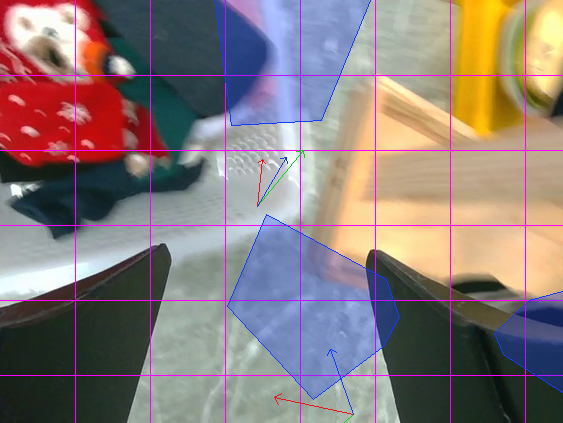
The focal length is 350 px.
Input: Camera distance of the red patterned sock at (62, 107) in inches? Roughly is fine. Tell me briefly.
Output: The camera is 9 inches from the red patterned sock at (62, 107).
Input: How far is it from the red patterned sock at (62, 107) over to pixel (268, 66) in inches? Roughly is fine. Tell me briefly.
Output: Best guess: 6 inches.
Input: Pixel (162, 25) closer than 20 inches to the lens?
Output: yes
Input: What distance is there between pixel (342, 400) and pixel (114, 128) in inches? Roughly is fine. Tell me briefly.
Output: Around 16 inches.
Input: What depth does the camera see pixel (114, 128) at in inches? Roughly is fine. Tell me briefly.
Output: The camera is 10 inches from pixel (114, 128).
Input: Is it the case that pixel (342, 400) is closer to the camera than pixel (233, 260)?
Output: no
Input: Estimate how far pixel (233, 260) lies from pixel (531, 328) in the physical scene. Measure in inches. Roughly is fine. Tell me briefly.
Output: approx 13 inches
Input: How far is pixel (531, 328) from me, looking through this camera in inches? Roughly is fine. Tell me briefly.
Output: It's 3 inches away.
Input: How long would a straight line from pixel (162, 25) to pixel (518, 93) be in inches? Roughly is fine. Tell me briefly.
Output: My estimate is 20 inches.
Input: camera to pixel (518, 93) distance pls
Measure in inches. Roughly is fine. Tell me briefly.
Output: Around 20 inches.
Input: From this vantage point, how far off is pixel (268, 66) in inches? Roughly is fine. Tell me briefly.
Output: 10 inches.
